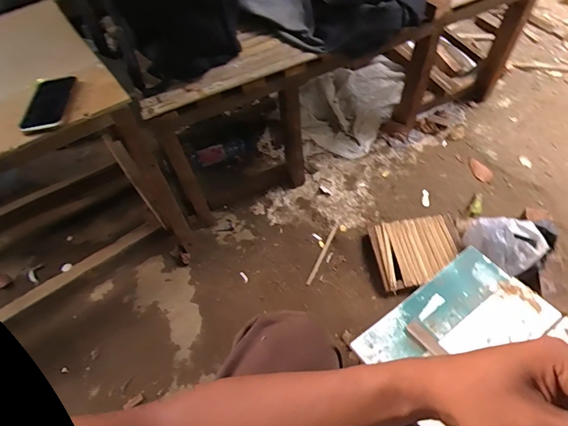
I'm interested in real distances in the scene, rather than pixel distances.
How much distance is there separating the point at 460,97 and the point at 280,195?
31.68 inches

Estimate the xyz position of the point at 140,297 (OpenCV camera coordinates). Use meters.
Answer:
(-0.389, 0.229, 1.053)

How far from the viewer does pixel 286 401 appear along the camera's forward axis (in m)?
0.309

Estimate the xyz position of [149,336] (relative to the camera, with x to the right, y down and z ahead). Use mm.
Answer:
(-344, 316, 995)

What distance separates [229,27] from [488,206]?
908 mm

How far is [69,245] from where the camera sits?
117.9 cm

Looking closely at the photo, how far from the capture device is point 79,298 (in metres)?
1.045

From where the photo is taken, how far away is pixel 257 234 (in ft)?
3.849

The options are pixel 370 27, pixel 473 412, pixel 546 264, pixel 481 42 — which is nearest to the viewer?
pixel 473 412

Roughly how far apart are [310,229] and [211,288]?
13.50 inches

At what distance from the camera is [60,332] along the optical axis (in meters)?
1.017

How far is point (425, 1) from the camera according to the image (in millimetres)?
936

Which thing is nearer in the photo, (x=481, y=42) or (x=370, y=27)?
(x=370, y=27)

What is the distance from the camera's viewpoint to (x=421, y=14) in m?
0.950

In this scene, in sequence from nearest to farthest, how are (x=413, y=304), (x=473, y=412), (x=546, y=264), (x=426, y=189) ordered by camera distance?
(x=473, y=412) < (x=413, y=304) < (x=546, y=264) < (x=426, y=189)

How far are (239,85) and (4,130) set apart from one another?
1.506ft

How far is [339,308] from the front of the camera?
1017 millimetres

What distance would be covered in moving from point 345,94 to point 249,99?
67.4 centimetres

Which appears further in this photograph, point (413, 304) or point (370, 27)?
point (370, 27)

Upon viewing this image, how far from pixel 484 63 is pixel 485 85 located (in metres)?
0.093

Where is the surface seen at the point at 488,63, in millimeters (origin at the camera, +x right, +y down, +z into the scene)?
(726, -530, 1379)

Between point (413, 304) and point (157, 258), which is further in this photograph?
point (157, 258)

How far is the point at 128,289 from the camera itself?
3.486ft
